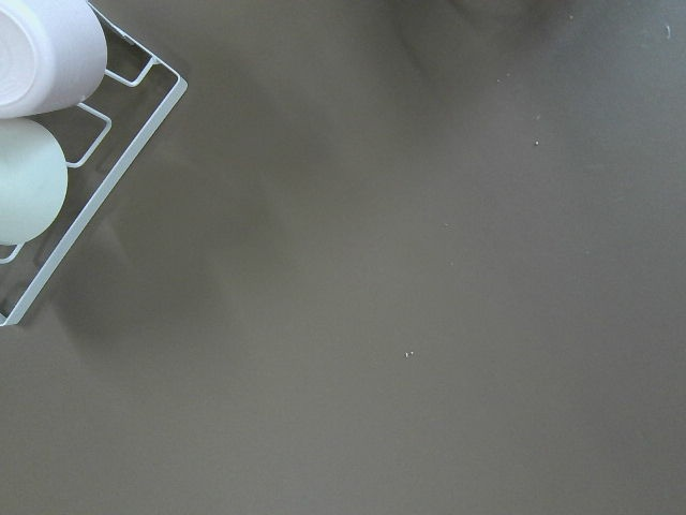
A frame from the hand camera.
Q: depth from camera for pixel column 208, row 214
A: around 37.0 centimeters
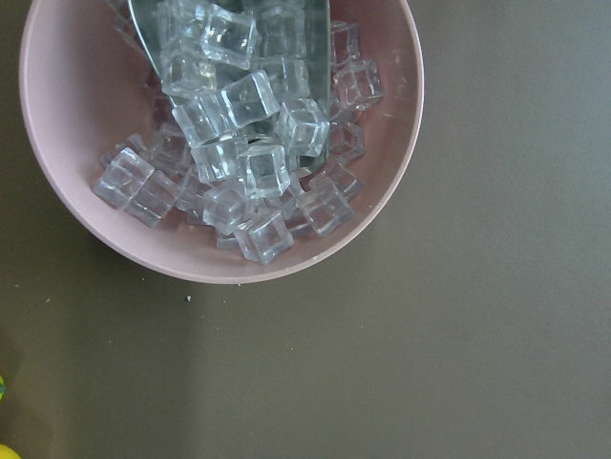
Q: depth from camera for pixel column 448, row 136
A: around 32.8 centimeters
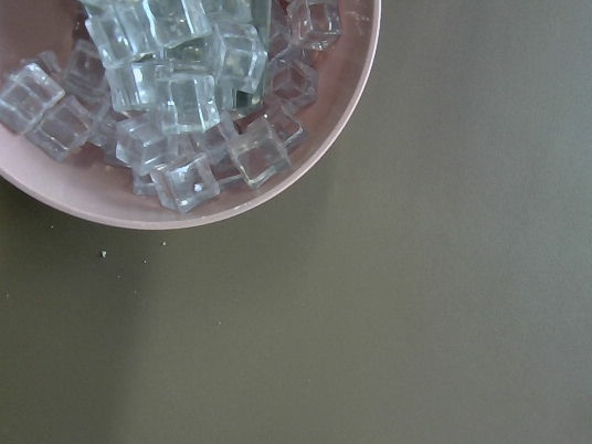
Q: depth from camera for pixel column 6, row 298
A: around 31.9 centimeters
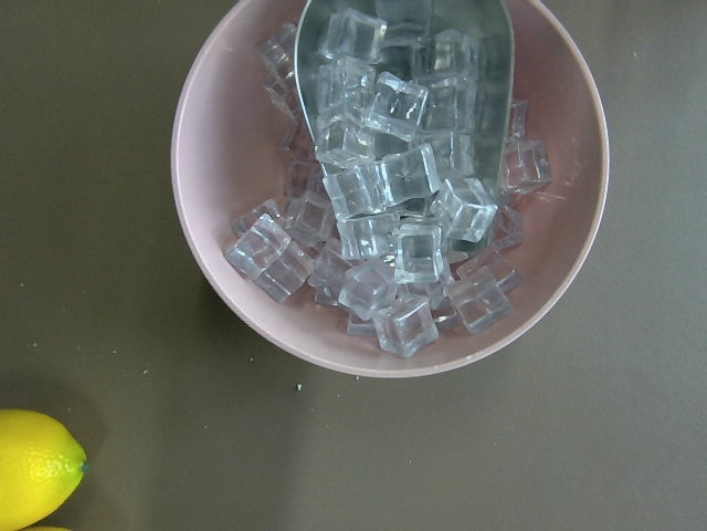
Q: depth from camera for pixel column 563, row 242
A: around 25.0 centimeters
